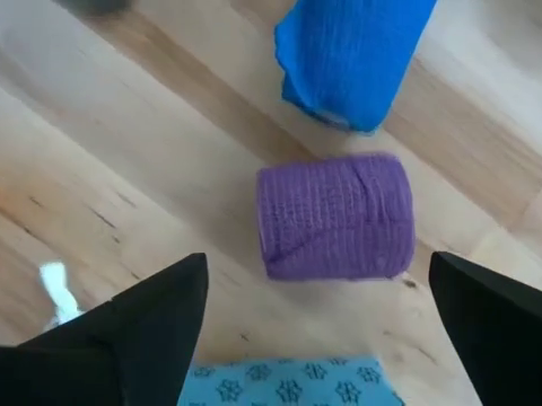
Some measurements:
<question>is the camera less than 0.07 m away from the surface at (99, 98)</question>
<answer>no</answer>
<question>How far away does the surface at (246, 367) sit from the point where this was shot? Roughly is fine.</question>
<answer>0.15 m</answer>
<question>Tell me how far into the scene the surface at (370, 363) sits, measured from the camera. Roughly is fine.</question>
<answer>0.16 m</answer>
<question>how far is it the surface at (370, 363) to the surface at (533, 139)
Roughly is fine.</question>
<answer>0.12 m</answer>
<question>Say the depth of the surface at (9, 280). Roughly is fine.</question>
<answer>0.17 m</answer>
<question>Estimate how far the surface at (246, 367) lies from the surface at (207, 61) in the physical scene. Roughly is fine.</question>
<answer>0.13 m</answer>
